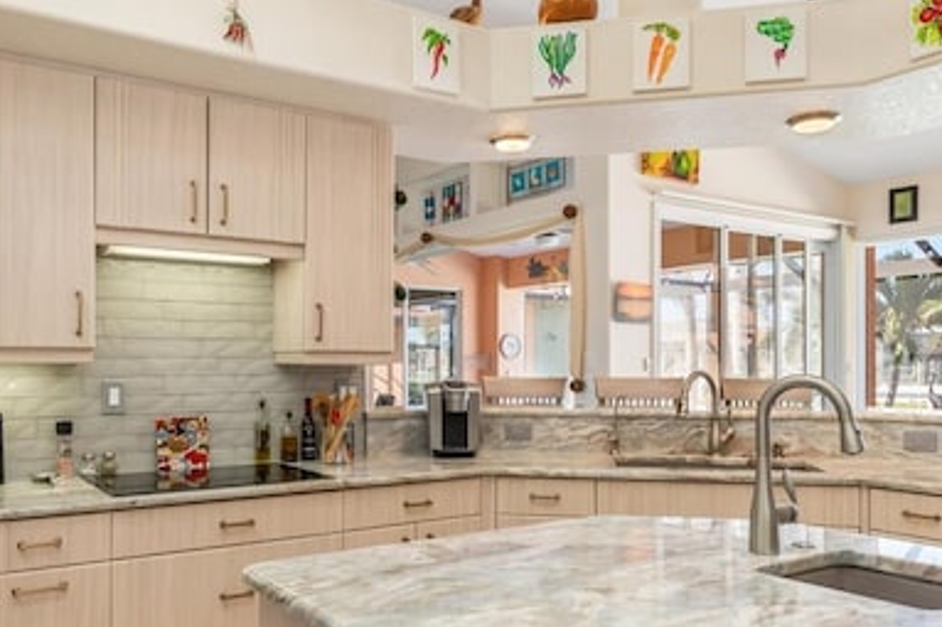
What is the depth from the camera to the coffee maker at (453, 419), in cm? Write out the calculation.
Edges: (453, 380), (453, 457)
Physical size across the view ≈ 34.5 cm
Apparent size = 457 − 380 = 77 px
Focal length ≈ 780 px
Depth = focal length × physical size / apparent size = 780 × 34.5 / 77 = 349.5 cm
